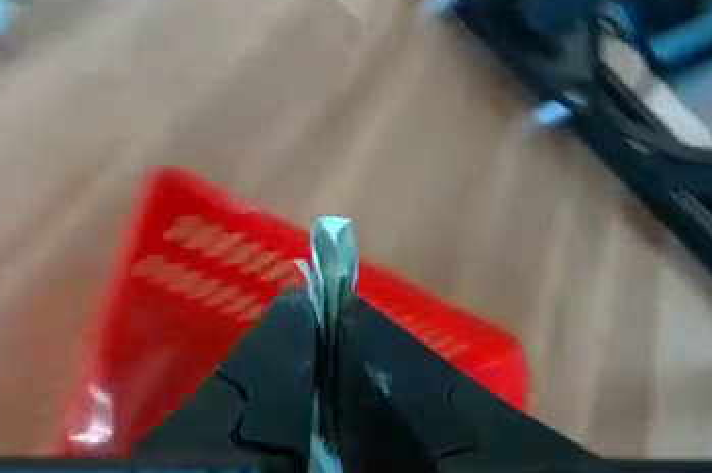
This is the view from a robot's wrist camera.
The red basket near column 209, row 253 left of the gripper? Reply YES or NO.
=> YES
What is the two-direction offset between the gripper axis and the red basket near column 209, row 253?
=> 2.9 cm to the left; 3.3 cm down
